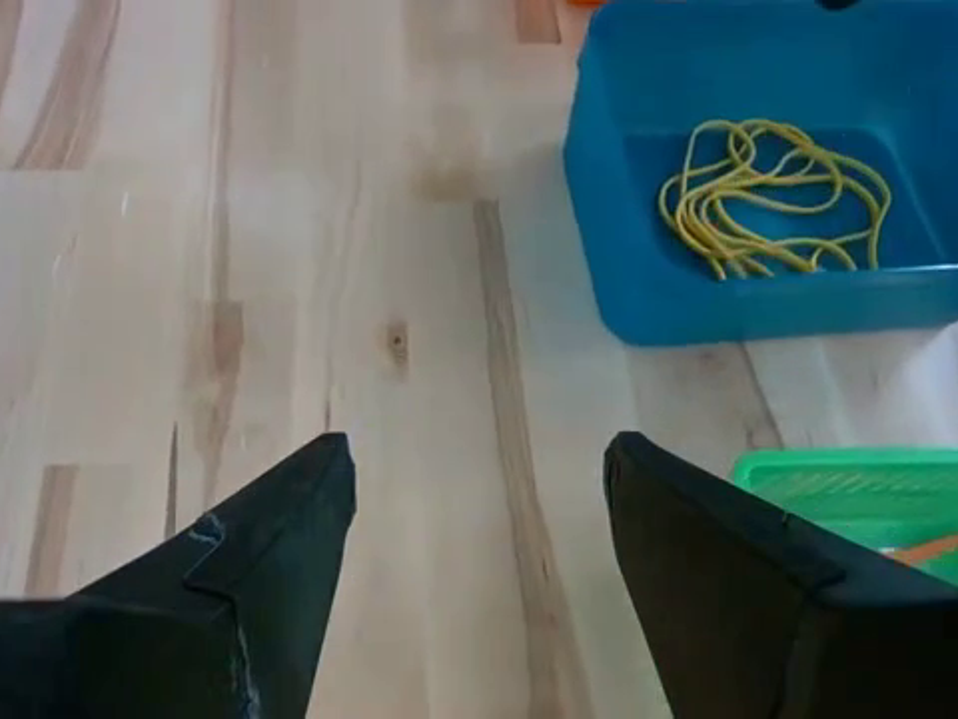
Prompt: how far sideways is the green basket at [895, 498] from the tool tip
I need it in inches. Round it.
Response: 6 in to the right

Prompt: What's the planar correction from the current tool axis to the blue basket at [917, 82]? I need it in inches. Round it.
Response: 8 in to the right, then 3 in up

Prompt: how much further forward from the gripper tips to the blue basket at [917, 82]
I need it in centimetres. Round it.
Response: Around 22 cm

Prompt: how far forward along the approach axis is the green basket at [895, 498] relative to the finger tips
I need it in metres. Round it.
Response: Around 0.09 m

